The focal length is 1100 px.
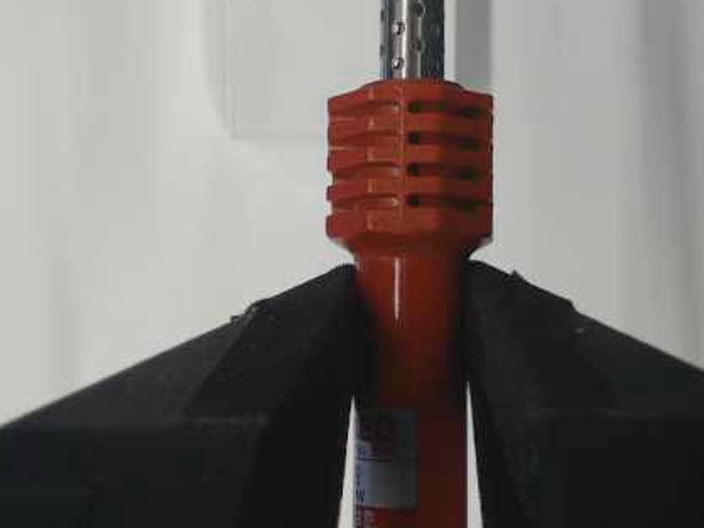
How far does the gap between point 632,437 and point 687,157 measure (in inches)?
8.84

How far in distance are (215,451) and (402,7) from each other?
0.093 m

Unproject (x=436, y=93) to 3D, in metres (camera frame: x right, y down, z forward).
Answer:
(0.012, -0.023, 0.150)

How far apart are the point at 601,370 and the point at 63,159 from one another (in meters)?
0.204

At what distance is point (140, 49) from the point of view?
27.3 centimetres

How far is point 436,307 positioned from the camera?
0.496ft

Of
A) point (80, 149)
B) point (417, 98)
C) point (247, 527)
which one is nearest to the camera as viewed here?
point (247, 527)

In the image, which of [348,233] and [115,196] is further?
[115,196]

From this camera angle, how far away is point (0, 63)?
0.270 meters

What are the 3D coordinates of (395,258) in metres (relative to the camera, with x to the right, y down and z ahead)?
(0.006, -0.001, 0.152)

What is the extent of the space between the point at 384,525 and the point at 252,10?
159 mm

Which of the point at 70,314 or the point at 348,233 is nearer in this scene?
the point at 348,233

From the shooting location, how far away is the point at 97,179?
0.276m

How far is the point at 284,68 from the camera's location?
0.274 meters

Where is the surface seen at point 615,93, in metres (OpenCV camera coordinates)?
(0.069, -0.045, 0.285)

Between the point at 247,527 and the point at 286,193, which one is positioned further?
the point at 286,193

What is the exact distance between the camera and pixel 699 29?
28.5cm

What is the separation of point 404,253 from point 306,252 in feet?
0.437

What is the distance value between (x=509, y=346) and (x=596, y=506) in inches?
1.41

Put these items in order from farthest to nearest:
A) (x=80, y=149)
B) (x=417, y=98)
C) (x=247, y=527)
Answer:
(x=80, y=149) → (x=417, y=98) → (x=247, y=527)

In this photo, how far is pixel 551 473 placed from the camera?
78 millimetres

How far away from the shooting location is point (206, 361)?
0.103 meters

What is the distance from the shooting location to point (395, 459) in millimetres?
150
